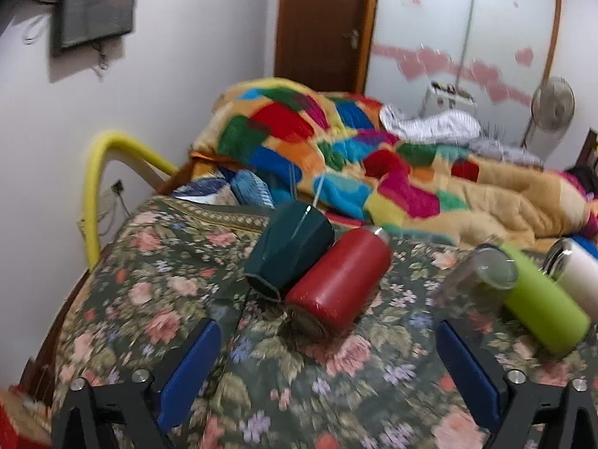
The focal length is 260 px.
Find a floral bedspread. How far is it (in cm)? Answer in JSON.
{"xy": [359, 429], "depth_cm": 17.9}
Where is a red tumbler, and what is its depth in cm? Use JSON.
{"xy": [323, 304], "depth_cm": 20.3}
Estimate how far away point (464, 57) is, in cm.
141.2
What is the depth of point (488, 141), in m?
0.706
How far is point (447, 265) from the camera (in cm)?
30.9
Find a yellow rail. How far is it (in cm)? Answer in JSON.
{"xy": [120, 140], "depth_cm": 80.7}
